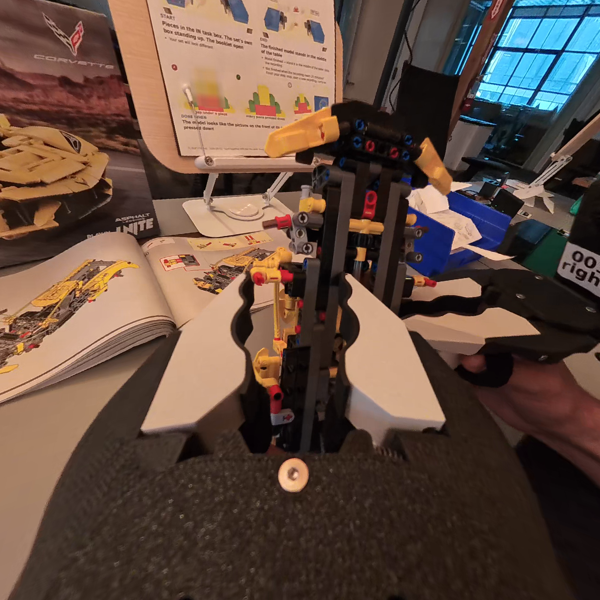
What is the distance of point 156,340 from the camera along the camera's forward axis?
289 millimetres

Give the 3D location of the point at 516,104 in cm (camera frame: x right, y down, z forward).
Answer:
(424.1, -382.5, 492.6)

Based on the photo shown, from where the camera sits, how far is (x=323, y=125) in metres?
0.118

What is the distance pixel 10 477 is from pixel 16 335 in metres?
0.145

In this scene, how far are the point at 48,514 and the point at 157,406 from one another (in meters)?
0.025

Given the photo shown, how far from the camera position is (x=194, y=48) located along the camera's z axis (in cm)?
33.3

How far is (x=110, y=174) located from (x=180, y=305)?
22.1 cm

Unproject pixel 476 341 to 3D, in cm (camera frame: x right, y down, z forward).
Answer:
(11.0, 2.6, 15.7)

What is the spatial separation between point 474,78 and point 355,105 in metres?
4.772

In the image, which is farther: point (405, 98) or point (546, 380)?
point (405, 98)

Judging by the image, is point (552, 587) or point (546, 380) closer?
point (552, 587)

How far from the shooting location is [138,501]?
46 millimetres

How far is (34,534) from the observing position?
0.166 m

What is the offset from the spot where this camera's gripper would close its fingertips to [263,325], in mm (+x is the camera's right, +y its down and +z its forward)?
(-47, 48, 178)

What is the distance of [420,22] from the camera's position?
3.821 metres

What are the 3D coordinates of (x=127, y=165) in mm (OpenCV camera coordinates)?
(-246, -192, 360)

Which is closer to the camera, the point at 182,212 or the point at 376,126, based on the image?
the point at 376,126

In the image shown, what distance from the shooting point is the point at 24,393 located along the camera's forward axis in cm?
22.4

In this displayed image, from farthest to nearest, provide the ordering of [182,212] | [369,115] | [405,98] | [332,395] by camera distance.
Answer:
[405,98], [182,212], [332,395], [369,115]

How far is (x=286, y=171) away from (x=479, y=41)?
179.10 inches

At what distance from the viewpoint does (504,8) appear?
2.864m

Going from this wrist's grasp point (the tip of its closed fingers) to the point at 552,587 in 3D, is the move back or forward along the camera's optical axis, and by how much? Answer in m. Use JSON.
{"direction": "back", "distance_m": 0.113}

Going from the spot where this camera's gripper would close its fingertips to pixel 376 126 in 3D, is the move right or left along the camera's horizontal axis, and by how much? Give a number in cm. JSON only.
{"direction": "right", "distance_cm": 3.9}

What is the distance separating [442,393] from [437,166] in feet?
0.440

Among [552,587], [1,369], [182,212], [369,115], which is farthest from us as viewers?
[182,212]

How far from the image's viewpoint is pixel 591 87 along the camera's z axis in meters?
4.425

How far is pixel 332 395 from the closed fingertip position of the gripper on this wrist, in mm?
80
